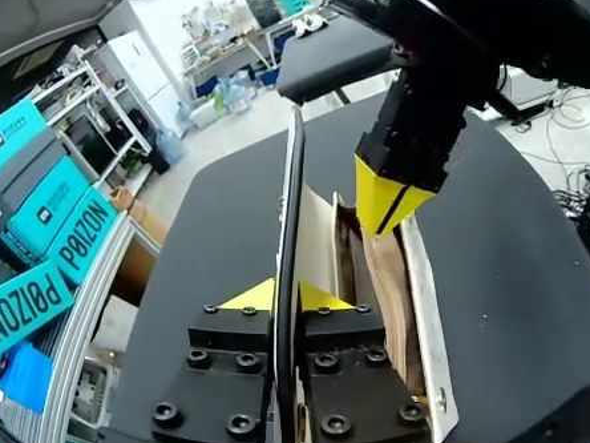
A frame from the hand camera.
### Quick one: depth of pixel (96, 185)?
7.9 ft

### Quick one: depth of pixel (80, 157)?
7.3 ft

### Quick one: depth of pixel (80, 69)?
7.4 ft

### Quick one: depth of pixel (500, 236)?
0.9 ft

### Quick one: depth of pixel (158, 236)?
3.5 ft

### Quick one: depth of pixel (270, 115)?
10.0 ft

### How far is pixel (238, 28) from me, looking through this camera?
12.8 ft

